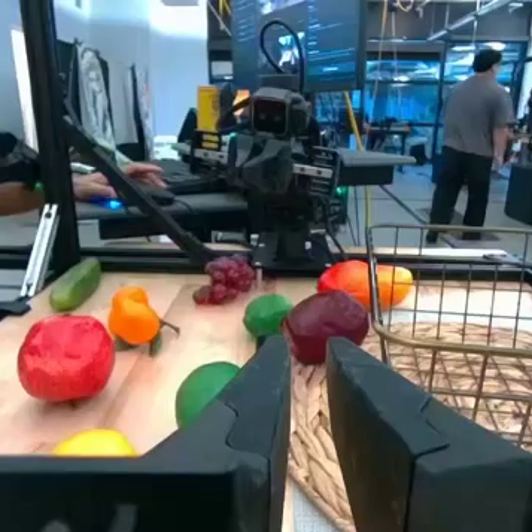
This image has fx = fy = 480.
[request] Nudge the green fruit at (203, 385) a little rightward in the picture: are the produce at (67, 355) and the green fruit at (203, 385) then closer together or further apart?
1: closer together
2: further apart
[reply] 2
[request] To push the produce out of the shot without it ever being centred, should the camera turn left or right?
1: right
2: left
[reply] 1
